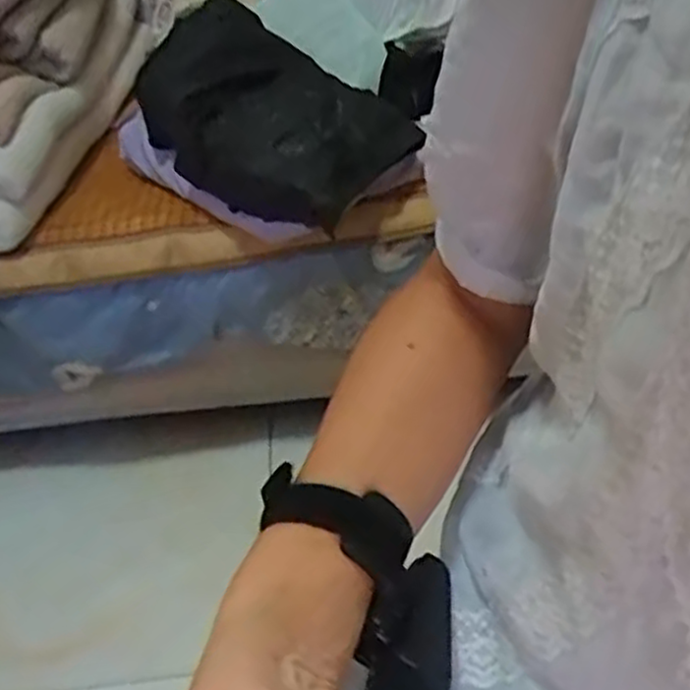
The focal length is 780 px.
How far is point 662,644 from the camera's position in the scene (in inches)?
9.55

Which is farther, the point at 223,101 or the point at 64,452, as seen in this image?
the point at 64,452

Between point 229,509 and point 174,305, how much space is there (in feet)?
1.010

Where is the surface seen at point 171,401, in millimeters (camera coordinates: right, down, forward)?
(-251, 82, 1137)

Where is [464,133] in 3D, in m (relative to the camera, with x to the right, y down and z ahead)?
(0.049, -0.086, 0.319)

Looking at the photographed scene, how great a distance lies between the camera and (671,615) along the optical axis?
0.234 meters

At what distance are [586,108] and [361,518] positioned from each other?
0.594 feet

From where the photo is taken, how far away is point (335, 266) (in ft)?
3.383

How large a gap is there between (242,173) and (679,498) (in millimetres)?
784

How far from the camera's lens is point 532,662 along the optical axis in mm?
322

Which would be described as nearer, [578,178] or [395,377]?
[578,178]

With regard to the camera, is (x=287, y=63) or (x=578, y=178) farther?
(x=287, y=63)

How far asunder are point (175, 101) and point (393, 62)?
0.359 metres

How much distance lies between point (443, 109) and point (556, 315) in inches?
3.84

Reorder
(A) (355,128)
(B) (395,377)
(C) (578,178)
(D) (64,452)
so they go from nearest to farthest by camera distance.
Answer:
(C) (578,178), (B) (395,377), (A) (355,128), (D) (64,452)

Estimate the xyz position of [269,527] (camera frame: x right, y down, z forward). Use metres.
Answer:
(-0.031, 0.076, 0.326)

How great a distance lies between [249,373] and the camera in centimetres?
115.4

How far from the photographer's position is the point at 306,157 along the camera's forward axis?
2.983ft

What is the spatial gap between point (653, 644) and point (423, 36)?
109.2 cm

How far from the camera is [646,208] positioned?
0.222 m

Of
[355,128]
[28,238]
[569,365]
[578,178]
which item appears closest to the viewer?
[578,178]

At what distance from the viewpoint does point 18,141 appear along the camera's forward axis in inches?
40.25

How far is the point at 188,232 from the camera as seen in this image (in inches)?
39.87
